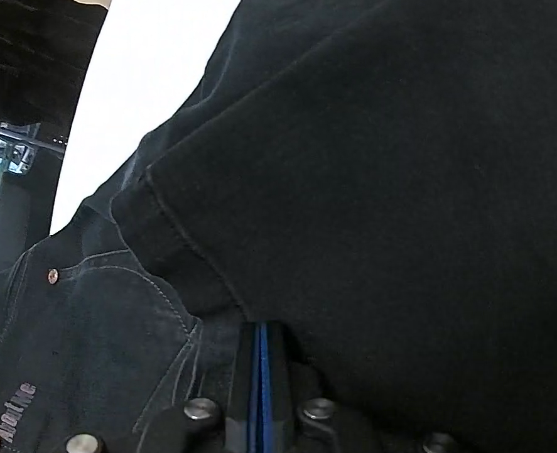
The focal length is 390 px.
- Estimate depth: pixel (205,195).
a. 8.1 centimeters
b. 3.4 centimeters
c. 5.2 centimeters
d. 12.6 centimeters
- d
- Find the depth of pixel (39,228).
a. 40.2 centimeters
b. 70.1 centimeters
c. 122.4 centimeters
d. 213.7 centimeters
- c
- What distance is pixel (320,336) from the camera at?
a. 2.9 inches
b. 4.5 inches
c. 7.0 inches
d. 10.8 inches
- b
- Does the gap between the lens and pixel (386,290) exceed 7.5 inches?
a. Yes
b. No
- b
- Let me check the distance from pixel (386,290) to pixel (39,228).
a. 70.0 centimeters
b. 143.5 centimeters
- b
